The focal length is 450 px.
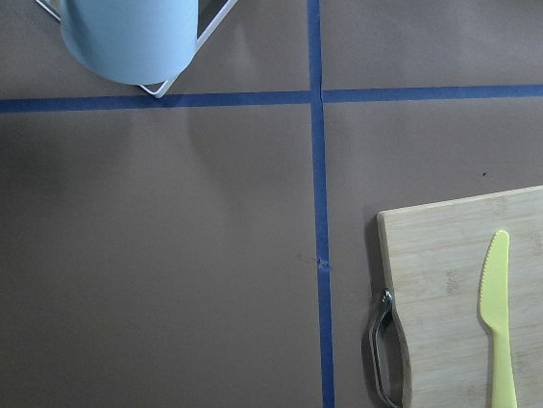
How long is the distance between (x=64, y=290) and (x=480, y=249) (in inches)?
12.96

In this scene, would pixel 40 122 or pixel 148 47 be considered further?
pixel 40 122

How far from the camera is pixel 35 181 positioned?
348 mm

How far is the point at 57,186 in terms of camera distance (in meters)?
0.349

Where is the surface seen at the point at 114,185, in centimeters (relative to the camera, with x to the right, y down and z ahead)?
(-12.2, -1.5, 35.2)

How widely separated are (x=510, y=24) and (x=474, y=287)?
0.712ft

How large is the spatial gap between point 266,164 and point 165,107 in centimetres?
9.0

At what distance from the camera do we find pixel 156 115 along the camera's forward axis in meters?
0.353

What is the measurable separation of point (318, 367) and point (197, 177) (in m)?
0.182

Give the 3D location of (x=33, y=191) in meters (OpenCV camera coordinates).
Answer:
(-0.183, -0.010, 0.348)

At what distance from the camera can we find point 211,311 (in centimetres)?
35.6

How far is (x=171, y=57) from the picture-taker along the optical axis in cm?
24.9

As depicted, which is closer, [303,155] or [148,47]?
[148,47]

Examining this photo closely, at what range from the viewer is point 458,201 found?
353 mm

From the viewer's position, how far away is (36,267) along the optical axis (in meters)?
0.349

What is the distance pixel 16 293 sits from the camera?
1.144ft

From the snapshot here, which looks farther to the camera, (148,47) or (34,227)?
(34,227)

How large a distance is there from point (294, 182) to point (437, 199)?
11.9cm

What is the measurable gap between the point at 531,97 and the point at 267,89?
21.9cm

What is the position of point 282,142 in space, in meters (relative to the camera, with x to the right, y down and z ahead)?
(0.009, -0.049, 0.358)

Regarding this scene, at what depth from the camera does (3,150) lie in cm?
34.7
